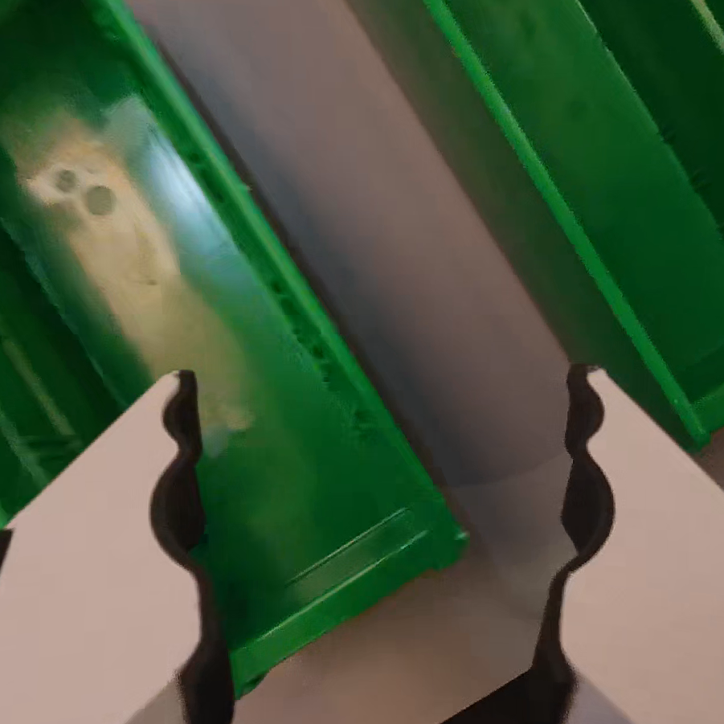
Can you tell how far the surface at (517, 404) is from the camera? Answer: 26.6 cm.
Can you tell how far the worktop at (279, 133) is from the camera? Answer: 28.4 cm.
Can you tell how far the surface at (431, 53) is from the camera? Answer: 20.2 cm.
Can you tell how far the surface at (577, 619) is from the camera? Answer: 7.1 cm.
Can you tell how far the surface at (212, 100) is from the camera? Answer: 28.7 cm.
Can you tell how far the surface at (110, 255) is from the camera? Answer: 28.2 cm.
